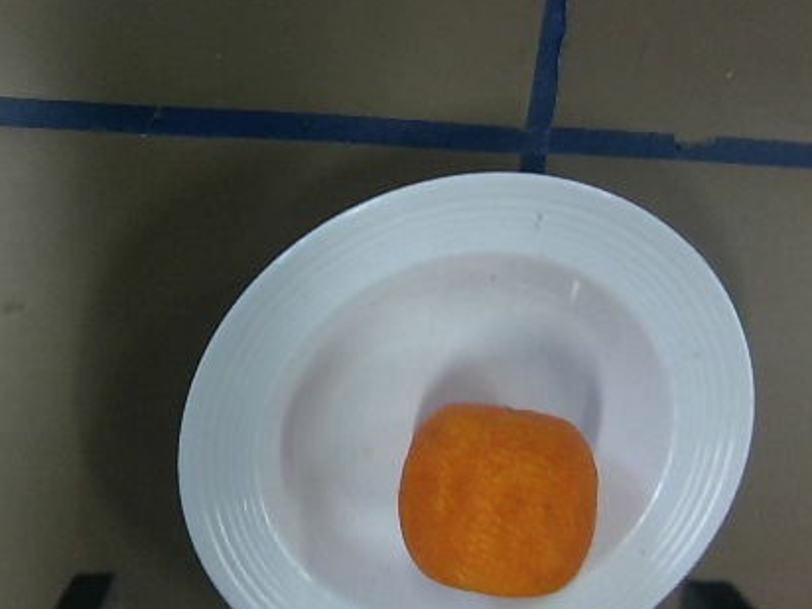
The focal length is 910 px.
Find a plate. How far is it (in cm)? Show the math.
Location: (521, 290)
Opposite edges: (182, 432), (749, 432)
Size in pixels = 749 − 182 = 567 px
True size ≈ 21.9 cm
Depth = focal length × true size / size in pixels = 910 × 21.9 / 567 = 35.1 cm
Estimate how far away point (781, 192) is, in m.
0.36
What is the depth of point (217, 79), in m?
0.32
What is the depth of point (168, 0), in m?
0.31
